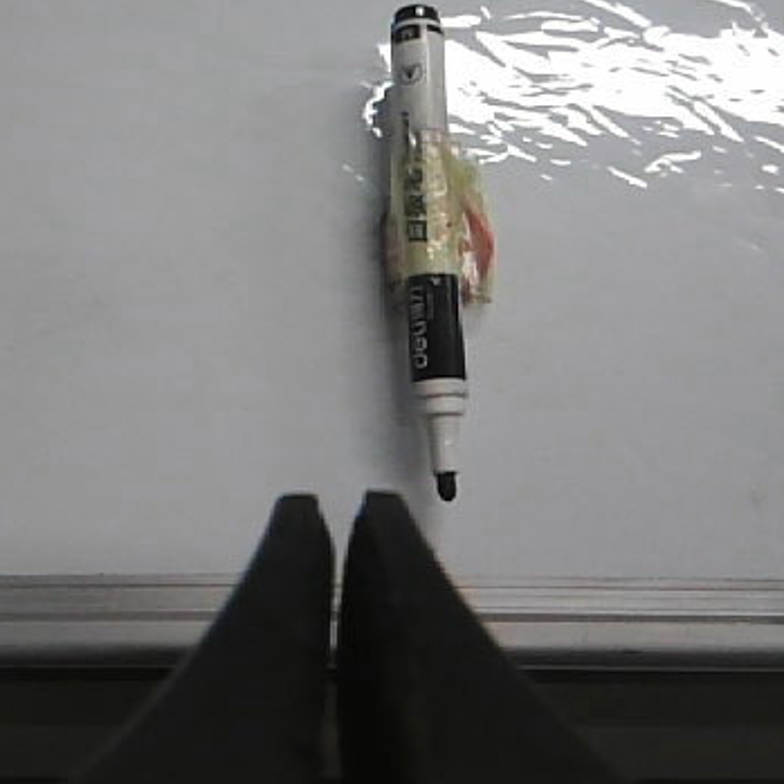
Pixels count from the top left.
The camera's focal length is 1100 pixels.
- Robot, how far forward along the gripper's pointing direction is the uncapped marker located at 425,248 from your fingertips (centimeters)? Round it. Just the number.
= 17
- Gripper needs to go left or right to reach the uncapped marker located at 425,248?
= right
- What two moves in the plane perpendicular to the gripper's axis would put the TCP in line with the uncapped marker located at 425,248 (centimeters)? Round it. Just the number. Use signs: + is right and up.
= [3, -3]
